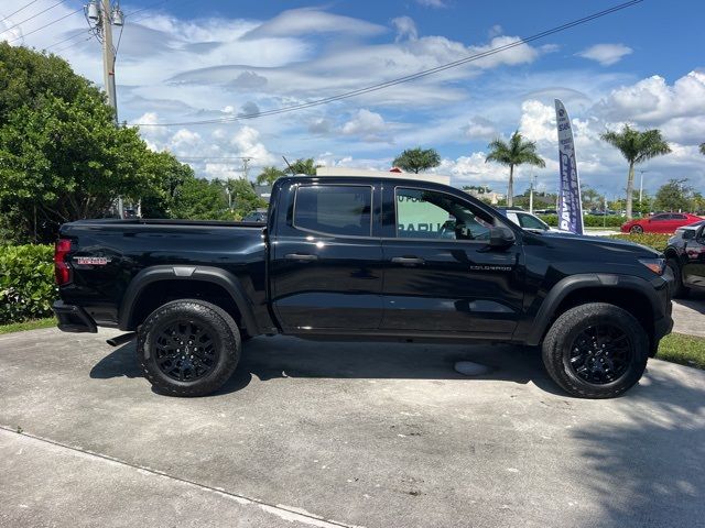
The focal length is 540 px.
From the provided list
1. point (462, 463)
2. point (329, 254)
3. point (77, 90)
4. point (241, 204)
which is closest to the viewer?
point (462, 463)

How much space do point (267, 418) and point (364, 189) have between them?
2.05 m

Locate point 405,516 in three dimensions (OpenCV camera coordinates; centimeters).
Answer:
(29, 136, 291)

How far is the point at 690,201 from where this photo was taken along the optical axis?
70.1 meters

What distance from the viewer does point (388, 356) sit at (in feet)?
18.9

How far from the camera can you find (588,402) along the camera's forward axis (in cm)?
459

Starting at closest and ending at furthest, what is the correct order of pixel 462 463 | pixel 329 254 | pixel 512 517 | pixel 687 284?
pixel 512 517
pixel 462 463
pixel 329 254
pixel 687 284

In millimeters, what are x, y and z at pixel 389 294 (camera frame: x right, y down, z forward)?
(306, 251, 4477)

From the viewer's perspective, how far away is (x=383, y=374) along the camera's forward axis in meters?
5.21

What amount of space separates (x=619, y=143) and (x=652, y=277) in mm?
41090

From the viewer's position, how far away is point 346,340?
4707 millimetres

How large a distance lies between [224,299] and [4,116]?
48.7 feet

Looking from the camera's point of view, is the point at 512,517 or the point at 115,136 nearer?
the point at 512,517

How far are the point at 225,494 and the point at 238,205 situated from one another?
58732mm

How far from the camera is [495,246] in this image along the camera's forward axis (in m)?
4.47

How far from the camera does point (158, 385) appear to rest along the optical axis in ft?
14.8

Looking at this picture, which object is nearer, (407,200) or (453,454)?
(453,454)

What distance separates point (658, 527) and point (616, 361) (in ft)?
6.36

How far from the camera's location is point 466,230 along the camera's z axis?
4.66m

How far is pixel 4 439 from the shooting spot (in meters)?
3.77

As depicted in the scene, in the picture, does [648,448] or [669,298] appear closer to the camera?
[648,448]

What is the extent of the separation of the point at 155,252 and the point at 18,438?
1.64 meters

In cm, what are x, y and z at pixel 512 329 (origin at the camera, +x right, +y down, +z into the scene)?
(135, 55, 455)
